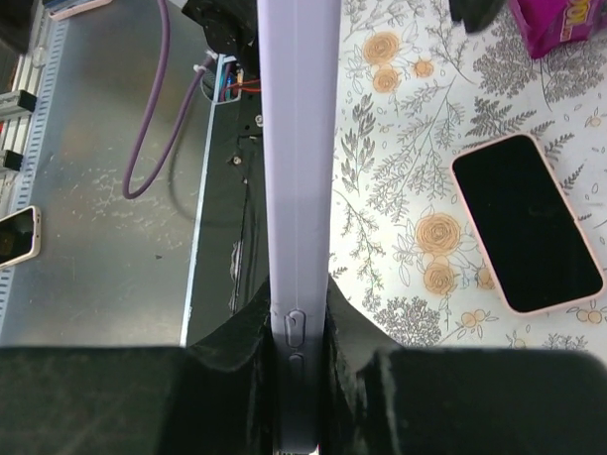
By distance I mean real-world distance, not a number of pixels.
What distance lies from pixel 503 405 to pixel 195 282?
1.450 feet

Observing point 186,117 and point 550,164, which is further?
point 186,117

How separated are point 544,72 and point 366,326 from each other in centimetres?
37.2

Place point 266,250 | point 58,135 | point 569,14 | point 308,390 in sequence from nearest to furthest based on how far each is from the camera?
point 308,390
point 569,14
point 266,250
point 58,135

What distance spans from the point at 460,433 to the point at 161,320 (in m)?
0.47

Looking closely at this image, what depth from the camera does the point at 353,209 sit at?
1.299ft

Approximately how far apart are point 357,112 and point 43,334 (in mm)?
511

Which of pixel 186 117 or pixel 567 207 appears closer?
pixel 567 207

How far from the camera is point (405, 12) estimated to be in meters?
0.42

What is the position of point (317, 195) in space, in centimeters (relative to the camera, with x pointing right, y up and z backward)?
(0.3, 0.6, -6.9)

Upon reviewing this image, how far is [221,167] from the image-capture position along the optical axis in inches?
18.43

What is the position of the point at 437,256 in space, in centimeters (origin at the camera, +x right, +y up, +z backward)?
(12.3, -2.6, -35.4)

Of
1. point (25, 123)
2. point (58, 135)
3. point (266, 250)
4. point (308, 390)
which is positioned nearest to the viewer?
point (308, 390)

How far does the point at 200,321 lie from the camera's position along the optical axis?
43.3cm

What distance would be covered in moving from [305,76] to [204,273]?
410mm

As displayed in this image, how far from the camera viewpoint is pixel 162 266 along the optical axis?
47.3 cm

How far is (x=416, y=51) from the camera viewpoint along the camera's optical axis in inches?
16.03

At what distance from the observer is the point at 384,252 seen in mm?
374

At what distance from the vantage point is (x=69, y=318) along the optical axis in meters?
0.52

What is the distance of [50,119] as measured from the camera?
633 millimetres

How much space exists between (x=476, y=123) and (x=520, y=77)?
56mm

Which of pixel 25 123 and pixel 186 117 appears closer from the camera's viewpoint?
pixel 186 117

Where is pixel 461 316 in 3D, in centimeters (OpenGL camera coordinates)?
(13.7, -7.8, -33.6)
